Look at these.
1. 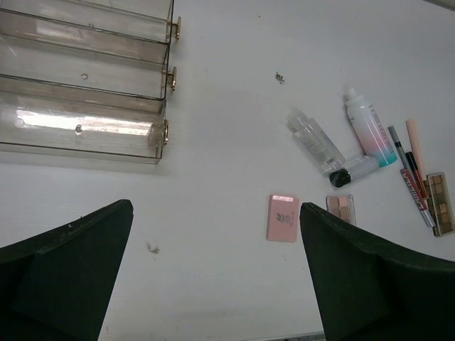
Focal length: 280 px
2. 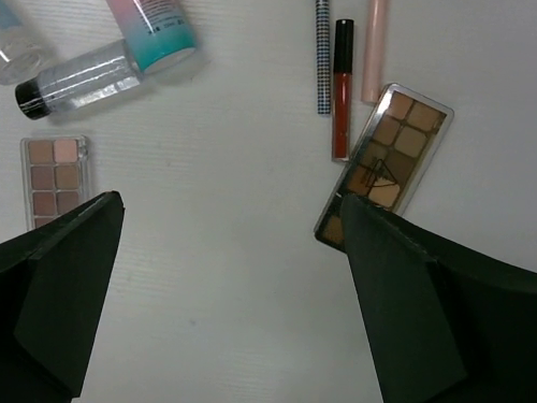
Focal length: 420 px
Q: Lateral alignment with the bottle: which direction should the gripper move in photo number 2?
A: Left
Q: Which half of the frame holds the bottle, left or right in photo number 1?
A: Right
